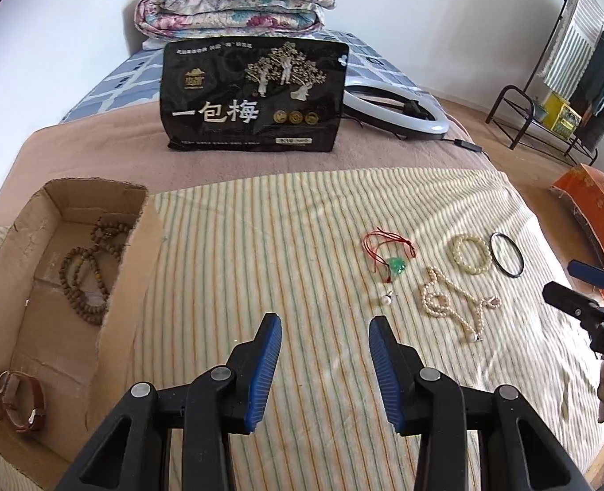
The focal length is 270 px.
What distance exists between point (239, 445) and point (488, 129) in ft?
6.72

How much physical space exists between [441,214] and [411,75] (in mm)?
1663

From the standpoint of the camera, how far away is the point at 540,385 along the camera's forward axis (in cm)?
18.7

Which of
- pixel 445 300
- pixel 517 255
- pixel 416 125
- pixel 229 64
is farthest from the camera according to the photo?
pixel 416 125

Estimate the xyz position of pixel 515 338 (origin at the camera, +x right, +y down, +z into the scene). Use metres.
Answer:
(0.235, 0.103, 0.222)

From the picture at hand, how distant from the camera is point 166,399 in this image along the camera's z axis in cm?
6.7

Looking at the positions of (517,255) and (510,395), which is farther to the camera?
(517,255)

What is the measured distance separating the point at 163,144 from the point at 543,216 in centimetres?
151.9

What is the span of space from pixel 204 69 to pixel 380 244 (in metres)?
0.30

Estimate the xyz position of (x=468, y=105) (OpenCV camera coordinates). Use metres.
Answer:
(1.250, -1.094, 1.610)

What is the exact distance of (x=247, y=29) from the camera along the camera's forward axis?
2.550 feet

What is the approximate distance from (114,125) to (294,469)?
0.54 meters

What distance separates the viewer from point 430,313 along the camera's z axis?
0.766ft

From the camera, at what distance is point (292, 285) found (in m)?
0.24

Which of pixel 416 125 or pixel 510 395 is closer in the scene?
pixel 510 395

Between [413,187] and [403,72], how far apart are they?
5.234 ft

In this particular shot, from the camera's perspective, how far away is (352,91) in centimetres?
51.2

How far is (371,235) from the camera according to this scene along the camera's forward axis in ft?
0.91

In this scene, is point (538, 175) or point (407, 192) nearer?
point (407, 192)

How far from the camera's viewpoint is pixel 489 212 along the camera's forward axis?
33.6cm

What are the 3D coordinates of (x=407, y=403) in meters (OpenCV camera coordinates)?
(0.028, 0.043, 0.062)

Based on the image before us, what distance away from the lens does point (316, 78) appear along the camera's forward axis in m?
0.29

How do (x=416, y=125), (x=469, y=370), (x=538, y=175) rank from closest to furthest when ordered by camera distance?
(x=469, y=370)
(x=416, y=125)
(x=538, y=175)
